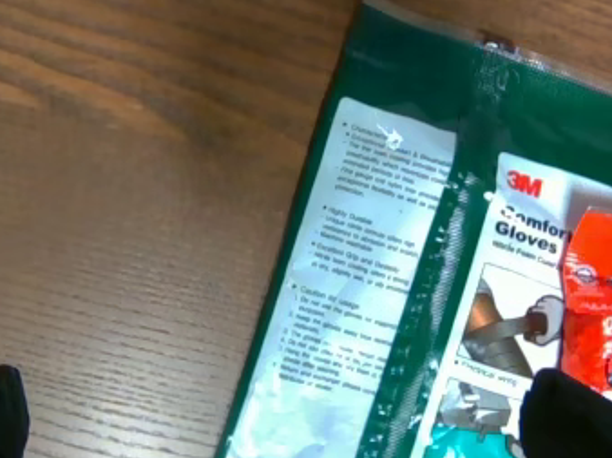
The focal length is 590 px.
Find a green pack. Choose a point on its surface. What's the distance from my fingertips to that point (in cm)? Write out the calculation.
Where the fingertips would meet: at (259, 400), depth: about 9.5 cm
Green pack: at (473, 145), depth: about 24.5 cm
Ahead = object depth - fingertip depth = 24.5 - 9.5 = 15.0 cm
Right of the fingertips: about 8.8 cm
Down from the fingertips: about -5.3 cm
Distance = sqrt(ahead^2 + right^2 + down^2) = sqrt(15.0^2 + 8.8^2 + (-5.3)^2) = 18.2 cm
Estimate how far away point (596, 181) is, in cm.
24.8
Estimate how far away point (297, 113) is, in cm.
25.0
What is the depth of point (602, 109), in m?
0.255
